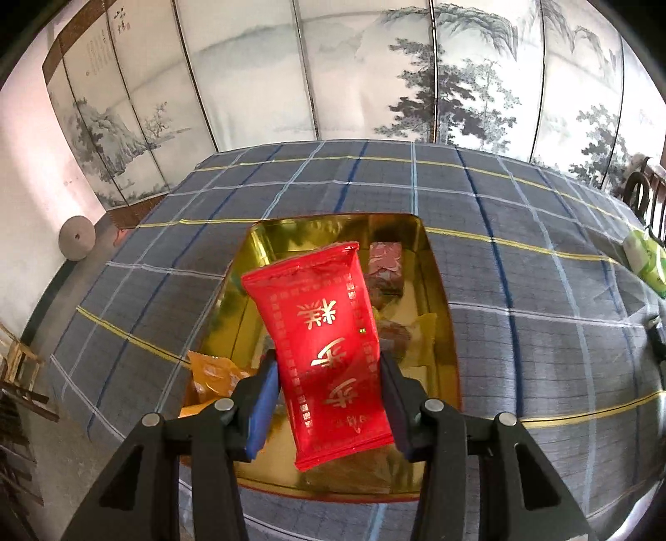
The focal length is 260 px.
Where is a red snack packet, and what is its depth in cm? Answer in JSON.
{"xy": [313, 303], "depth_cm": 10.4}
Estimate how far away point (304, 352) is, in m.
0.10
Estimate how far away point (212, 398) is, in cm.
15.2
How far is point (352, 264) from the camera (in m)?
0.11
